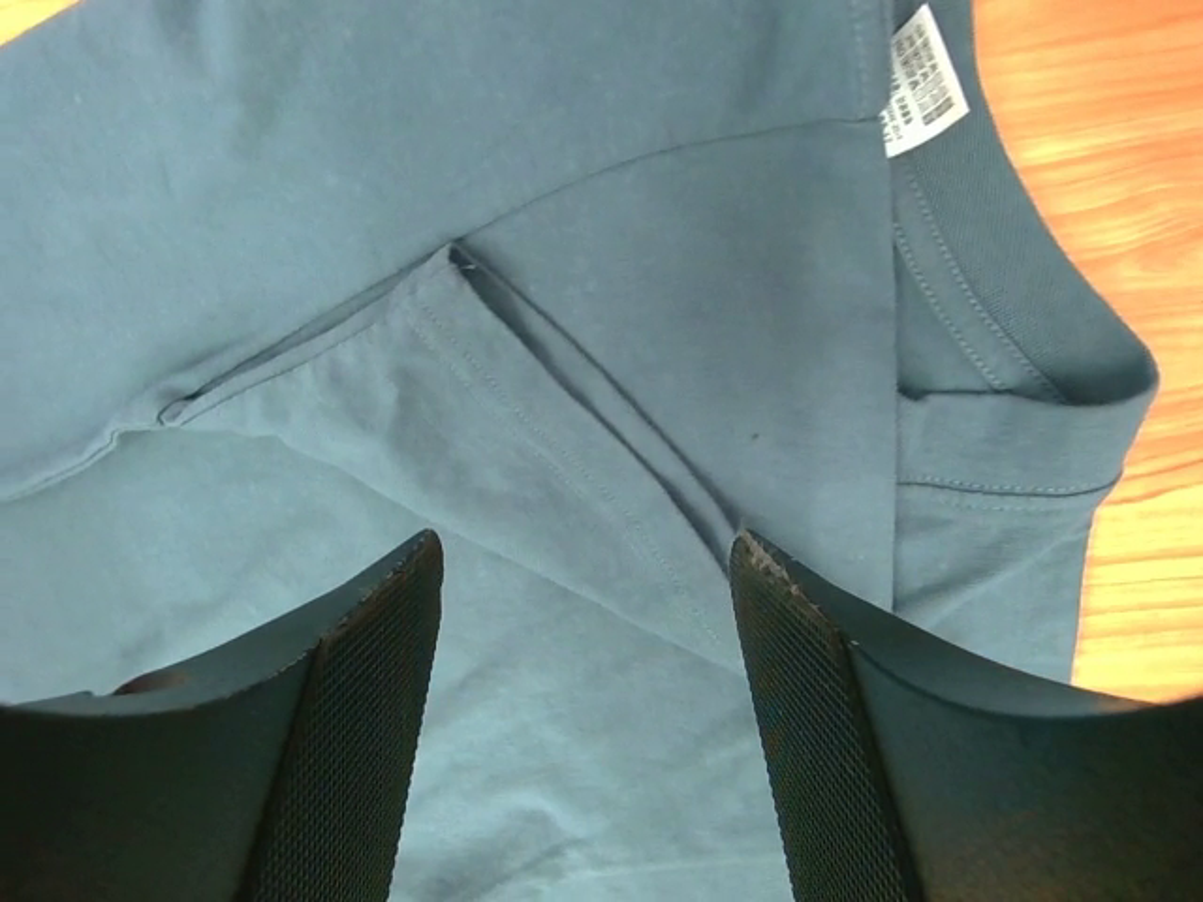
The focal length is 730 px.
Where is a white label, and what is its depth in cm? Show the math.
Position in the image: (925, 85)
Edge pixels: (893, 38), (930, 138)
Apparent span = √((930 - 893)² + (138 - 38)²) = 107 px
Actual span ≈ 2.5 cm
Depth = focal length × actual span / apparent span = 730 × 2.5 / 107 = 17.1 cm
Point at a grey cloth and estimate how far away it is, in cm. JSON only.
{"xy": [583, 290], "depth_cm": 20.4}
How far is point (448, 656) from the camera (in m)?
0.253
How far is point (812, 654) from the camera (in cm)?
9.6
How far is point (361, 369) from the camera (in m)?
0.225
